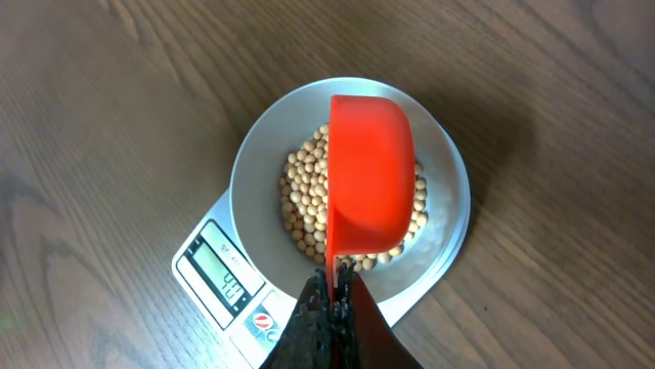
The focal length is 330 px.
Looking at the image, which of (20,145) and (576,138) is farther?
(20,145)

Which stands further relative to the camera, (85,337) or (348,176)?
(85,337)

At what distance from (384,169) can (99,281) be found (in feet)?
1.07

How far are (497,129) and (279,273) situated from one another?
177 mm

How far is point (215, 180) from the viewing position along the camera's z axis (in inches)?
11.30

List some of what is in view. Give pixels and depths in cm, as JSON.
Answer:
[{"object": "bowl", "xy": [257, 169], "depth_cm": 19.8}, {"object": "red scoop", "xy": [370, 174], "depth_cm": 9.2}, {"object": "beans", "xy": [308, 219], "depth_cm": 20.7}]

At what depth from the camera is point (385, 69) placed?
25.9cm

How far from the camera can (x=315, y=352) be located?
0.06 m

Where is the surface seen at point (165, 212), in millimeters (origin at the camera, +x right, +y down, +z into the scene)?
(-143, 27, 297)

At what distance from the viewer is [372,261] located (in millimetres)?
200

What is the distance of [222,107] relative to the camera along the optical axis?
11.60 inches

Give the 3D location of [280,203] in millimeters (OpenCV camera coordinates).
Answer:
(-28, 13, 217)

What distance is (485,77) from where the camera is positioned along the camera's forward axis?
0.24 metres

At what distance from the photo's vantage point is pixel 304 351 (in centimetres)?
6.3

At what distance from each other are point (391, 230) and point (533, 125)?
18.9cm

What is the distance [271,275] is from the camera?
0.18 m

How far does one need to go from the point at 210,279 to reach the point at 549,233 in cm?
24.3

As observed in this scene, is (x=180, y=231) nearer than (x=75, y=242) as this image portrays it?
Yes
